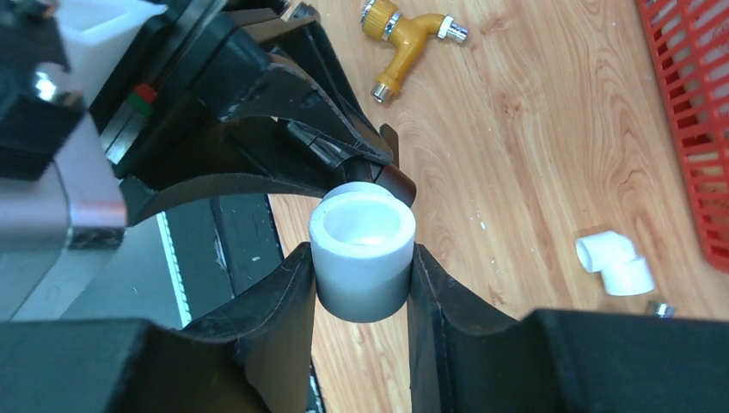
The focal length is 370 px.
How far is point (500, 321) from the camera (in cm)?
7.0
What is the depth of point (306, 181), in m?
0.184
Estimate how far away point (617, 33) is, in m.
0.368
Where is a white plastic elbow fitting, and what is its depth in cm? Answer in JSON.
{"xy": [609, 257], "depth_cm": 33.2}
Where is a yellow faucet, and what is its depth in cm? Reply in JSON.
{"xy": [386, 25], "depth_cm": 36.6}
